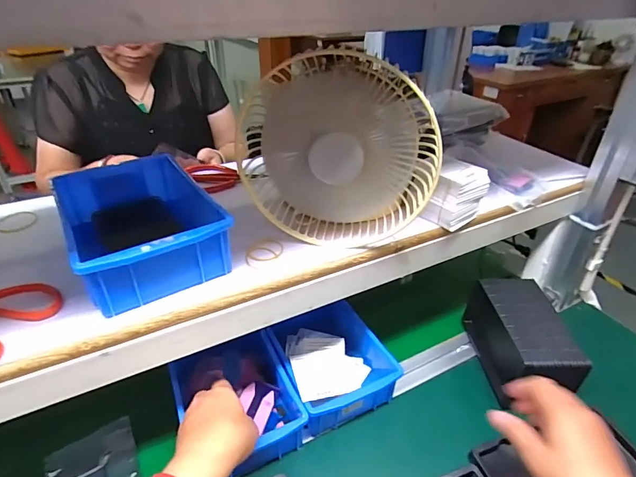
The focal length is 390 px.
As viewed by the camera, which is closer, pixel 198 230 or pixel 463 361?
pixel 198 230

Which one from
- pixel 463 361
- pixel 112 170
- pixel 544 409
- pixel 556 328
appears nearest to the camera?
pixel 544 409

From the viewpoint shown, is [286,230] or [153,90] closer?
[286,230]

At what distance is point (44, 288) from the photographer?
14.01 inches

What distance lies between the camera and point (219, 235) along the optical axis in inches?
14.16

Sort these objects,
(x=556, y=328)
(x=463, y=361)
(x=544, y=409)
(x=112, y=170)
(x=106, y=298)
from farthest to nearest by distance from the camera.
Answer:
1. (x=463, y=361)
2. (x=556, y=328)
3. (x=112, y=170)
4. (x=544, y=409)
5. (x=106, y=298)

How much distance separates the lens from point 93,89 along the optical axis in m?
0.851

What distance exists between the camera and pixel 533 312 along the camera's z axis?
53.9 cm

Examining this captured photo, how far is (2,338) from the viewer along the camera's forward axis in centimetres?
31.6

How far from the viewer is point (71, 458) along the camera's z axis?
461 millimetres

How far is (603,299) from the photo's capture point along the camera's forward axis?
1.914 meters

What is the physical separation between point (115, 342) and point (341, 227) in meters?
0.256

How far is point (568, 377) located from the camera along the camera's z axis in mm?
472

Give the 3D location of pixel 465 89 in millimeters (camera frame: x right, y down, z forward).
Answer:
(453, -459, 1206)

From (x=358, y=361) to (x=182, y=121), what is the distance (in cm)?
69.4

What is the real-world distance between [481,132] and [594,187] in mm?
189

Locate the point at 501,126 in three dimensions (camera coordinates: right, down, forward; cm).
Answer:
(108.2, -66.0, 230.8)

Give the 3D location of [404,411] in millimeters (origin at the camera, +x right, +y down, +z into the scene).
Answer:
(119, 235, 536)

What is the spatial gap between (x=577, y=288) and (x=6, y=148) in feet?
9.348

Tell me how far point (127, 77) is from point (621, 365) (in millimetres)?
1064

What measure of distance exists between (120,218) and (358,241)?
0.907 ft

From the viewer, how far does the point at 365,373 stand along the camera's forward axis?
551mm
